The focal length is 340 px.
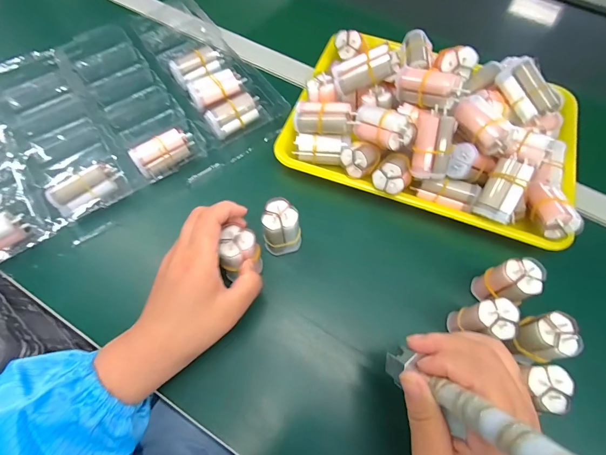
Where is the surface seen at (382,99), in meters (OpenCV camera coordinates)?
(0.089, -0.143, 0.380)

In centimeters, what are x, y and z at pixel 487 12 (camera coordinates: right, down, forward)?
(103.2, -119.8, 189.7)

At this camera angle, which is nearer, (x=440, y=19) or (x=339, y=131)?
(x=339, y=131)

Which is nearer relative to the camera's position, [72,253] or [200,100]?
[72,253]

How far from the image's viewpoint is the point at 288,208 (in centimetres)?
32.3

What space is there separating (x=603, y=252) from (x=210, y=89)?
546 millimetres

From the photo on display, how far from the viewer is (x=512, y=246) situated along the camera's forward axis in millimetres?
384

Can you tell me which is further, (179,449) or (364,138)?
(179,449)

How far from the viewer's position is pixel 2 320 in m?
0.406

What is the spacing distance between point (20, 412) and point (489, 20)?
8.264 ft

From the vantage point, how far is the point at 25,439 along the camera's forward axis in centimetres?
22.7

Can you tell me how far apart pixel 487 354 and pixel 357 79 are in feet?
0.988

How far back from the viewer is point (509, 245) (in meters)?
0.386

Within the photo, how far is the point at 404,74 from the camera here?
1.210 feet

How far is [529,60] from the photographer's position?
1.188 feet

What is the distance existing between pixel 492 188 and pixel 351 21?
6.063ft

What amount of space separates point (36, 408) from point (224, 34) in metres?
0.502

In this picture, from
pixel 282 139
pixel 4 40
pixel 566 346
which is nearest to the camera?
pixel 566 346

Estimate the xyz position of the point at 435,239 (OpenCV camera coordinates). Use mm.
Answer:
(160, 14, 410)

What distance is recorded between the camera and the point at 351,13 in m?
1.813

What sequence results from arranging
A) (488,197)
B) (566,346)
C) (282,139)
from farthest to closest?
(282,139) → (488,197) → (566,346)

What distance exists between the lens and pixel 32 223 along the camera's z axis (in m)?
0.377

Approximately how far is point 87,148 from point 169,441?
37.9 cm
